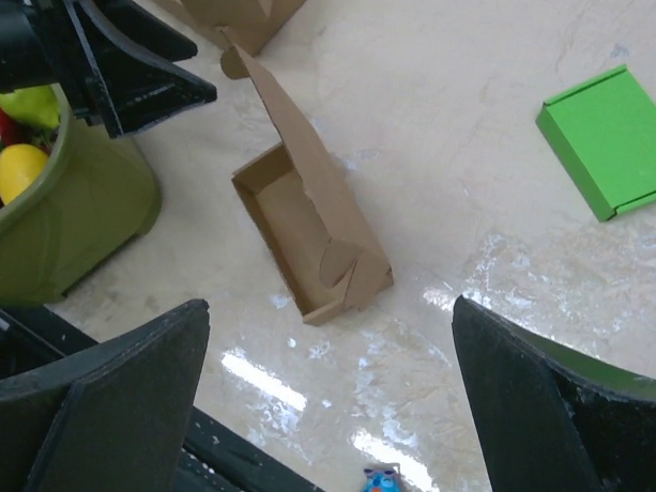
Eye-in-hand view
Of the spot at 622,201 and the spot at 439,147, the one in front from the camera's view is the spot at 622,201.
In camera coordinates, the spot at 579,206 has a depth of 397 millimetres.
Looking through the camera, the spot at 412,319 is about 411 millimetres away.
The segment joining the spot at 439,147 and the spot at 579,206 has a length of 150 millimetres.
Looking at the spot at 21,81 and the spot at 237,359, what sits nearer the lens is the spot at 21,81.
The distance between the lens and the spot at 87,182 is 408 millimetres.
